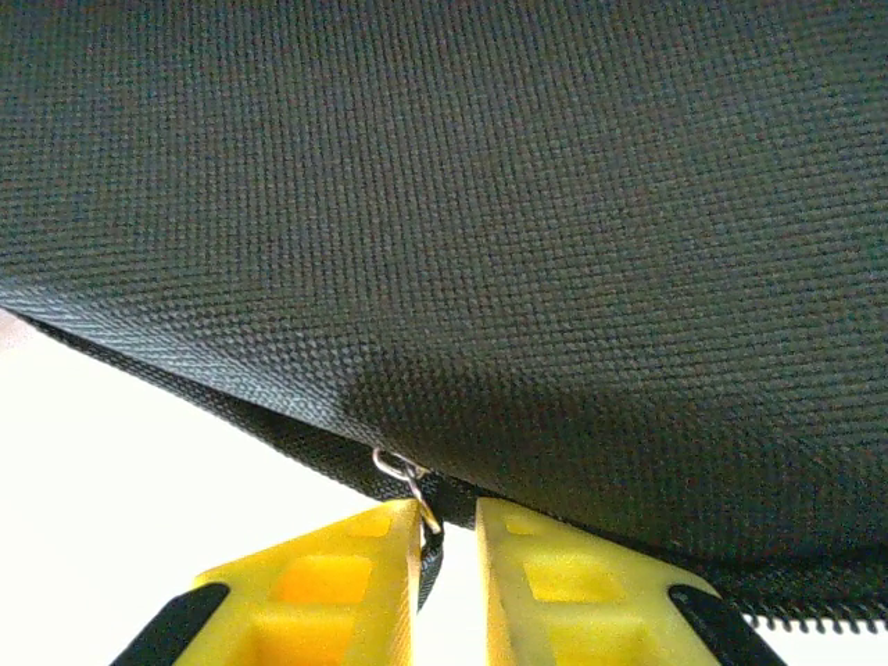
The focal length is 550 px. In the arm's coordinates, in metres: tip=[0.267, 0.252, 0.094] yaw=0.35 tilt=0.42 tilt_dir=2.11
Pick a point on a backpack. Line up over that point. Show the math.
Backpack: pixel (486, 208)
Where the gripper would land: (450, 519)
Error right in the image ≈ 0.005 m
Error up in the image ≈ 0.052 m
Image right, in the arm's axes = (cos(yaw), sin(yaw)) = (cos(0.35), sin(0.35)) = (0.939, 0.343)
Image up, in the arm's axes = (-sin(yaw), cos(yaw)) = (-0.343, 0.939)
Move = error right × image right + error up × image up = 0.005 × (0.939, 0.343) + 0.052 × (-0.343, 0.939) = (-0.013, 0.051) m
Target = tip + move = (0.267, 0.252) + (-0.013, 0.051) = (0.254, 0.303) m
Length of the move = √((-0.013)² + 0.051²) = 0.053 m
Lined up already (within 0.02 m)? 0.053 ≥ 0.02, so no
